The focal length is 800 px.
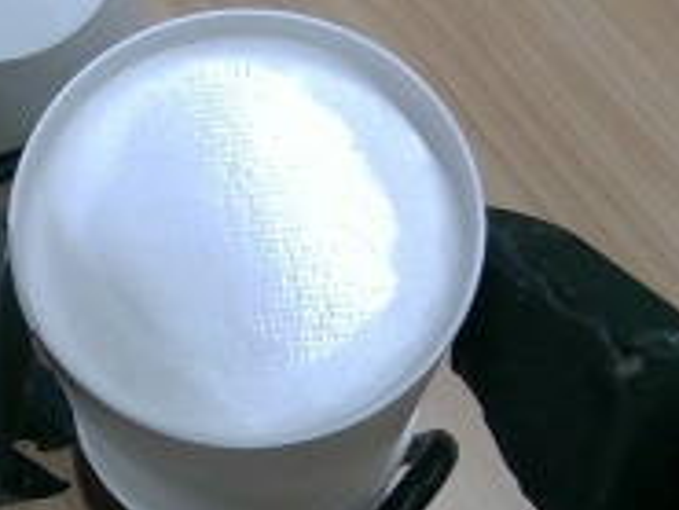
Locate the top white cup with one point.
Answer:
(236, 240)

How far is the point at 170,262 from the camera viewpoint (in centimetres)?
8.5

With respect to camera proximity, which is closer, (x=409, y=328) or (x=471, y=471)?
(x=409, y=328)

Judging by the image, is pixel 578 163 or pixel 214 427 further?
pixel 578 163

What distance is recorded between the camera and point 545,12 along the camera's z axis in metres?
0.354

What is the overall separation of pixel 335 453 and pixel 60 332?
0.032 metres

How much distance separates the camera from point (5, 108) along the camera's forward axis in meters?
0.171

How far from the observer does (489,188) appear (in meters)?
0.324

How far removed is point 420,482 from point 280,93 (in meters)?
0.095

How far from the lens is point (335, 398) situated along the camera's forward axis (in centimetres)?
8.3

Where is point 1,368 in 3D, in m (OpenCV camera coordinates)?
(-0.035, 0.012, 0.079)

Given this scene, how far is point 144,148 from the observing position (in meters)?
0.089

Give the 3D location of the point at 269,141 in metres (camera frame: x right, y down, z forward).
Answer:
(-0.008, -0.013, 0.092)

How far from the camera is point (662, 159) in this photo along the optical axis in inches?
13.22

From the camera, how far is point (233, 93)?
9.3 cm

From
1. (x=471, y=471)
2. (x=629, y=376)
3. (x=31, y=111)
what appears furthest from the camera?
(x=471, y=471)

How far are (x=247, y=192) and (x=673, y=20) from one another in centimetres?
31.9

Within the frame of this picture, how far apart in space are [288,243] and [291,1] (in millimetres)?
280
